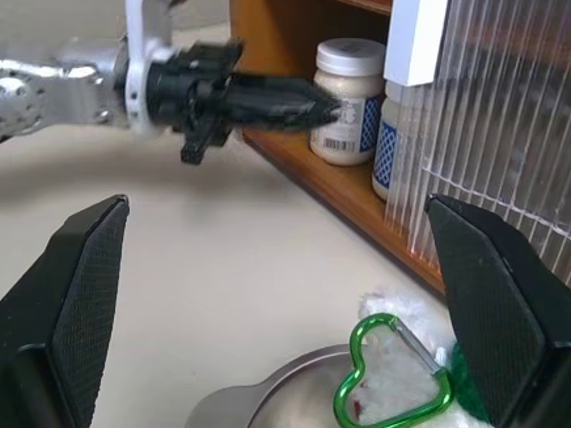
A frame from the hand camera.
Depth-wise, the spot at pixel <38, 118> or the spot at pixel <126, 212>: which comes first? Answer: the spot at pixel <126, 212>
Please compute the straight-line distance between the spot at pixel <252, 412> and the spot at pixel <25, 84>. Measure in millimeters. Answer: 233 millimetres
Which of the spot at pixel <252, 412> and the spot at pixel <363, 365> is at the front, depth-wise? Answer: the spot at pixel <363, 365>
